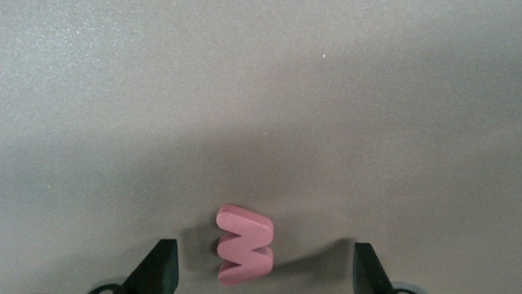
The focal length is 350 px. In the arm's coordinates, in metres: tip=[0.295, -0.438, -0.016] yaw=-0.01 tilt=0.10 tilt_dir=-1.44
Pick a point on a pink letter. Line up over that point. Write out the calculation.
Pink letter: pixel (243, 244)
Going straight down, the gripper lands at: (265, 263)
Offset right in the image ≈ -0.008 m
Offset up in the image ≈ 0.018 m
Image right, in the arm's axes = (cos(yaw), sin(yaw)) = (cos(-0.01), sin(-0.01)) = (1.000, -0.010)
Image up, in the arm's axes = (-sin(yaw), cos(yaw)) = (0.010, 1.000)
Move = offset right · image right + offset up · image up = -0.008 · (1.000, -0.010) + 0.018 · (0.010, 1.000) = (-0.008, 0.018) m
Target = tip + move = (0.295, -0.438) + (-0.008, 0.018) = (0.287, -0.420) m
Distance to move = √((-0.008)² + 0.018²) = 0.01970 m
Already lined up (within 0.02 m)? 0.01970 < 0.02, so yes
